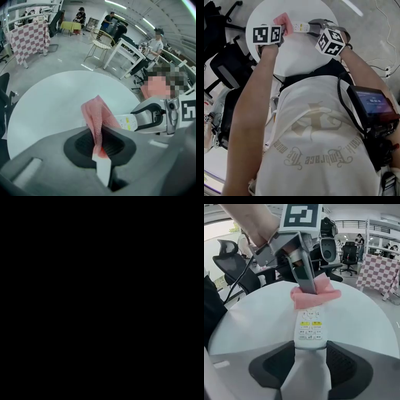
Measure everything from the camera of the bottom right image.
(1) Please report the distance between the lens and the remote at 310,326. No need to be exact.
Solution: 0.12 meters
(2) Give your best guess for how wide the remote at 310,326 is. No need to be exact.
Solution: 0.04 meters
